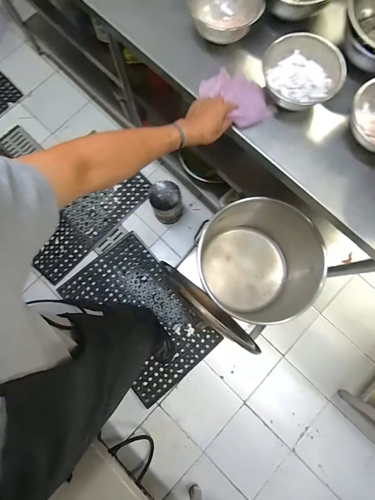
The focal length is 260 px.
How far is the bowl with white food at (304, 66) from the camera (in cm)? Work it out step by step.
Endpoints: (262, 71), (346, 71)
True span ≈ 18.9 cm
Span in the image = 346 - 262 = 84 px
Distance from the camera = focal length * true span / span in the image = 260 * 18.9 / 84 = 58.5 cm
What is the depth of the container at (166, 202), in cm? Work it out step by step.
Endpoints: (166, 180), (166, 224)
True span ≈ 22.8 cm
Span in the image = 224 - 180 = 44 px
Distance from the camera = focal length * true span / span in the image = 260 * 22.8 / 44 = 134.7 cm
